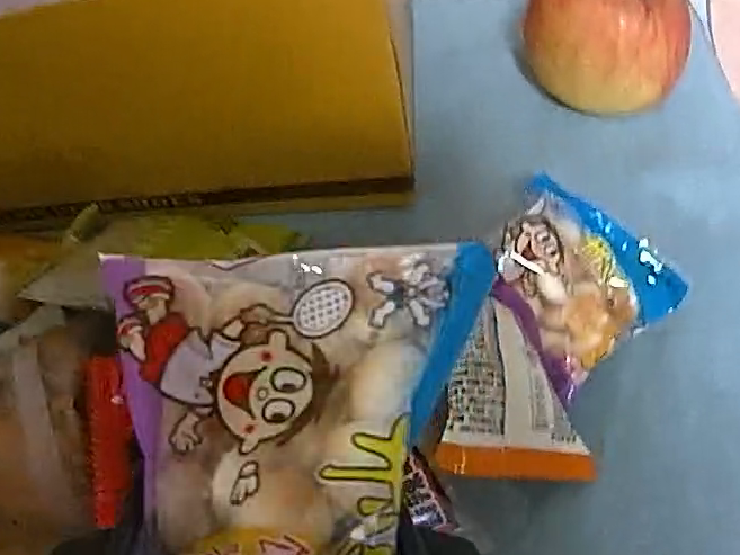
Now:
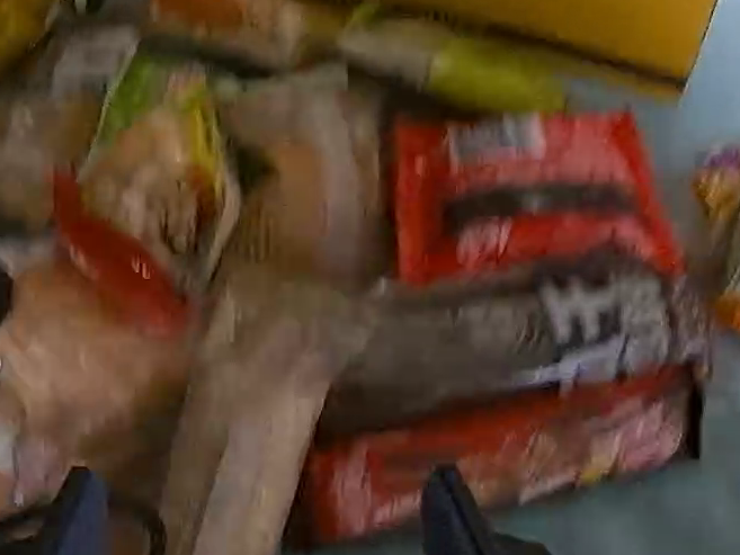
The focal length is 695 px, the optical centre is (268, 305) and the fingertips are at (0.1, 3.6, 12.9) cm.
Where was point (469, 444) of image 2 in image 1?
out of view
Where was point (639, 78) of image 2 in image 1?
[361, 194]
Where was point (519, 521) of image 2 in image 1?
out of view
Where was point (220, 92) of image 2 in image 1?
out of view
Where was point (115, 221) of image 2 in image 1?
out of view
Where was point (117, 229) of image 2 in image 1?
out of view
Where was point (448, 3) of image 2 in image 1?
[153, 189]
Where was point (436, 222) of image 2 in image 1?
[125, 464]
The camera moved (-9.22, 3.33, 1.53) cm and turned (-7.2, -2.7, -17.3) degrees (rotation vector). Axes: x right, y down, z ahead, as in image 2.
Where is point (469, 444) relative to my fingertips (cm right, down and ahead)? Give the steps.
Same point in image 1: out of view, so can't triangulate
Depth by eye ≈ 17.4 cm
Right of the camera ≈ 5.3 cm
Down from the camera ≈ 3.6 cm
Offset = (right, down, depth) - fingertips = (5.3, 3.6, 17.4) - (0.1, 3.6, 12.9) = (5.2, 0.0, 4.5) cm
Between the fingers? no
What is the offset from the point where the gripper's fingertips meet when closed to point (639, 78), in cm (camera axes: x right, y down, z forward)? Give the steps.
Same point in image 1: (361, 194)
Lens distortion: too large to triangulate
Depth by eye ≈ 26.0 cm
Right of the camera ≈ 16.2 cm
Down from the camera ≈ -9.9 cm
Offset = (right, down, depth) - fingertips = (16.2, -9.9, 26.0) - (0.1, 3.6, 12.9) = (16.1, -13.5, 13.1) cm
Between the fingers? no
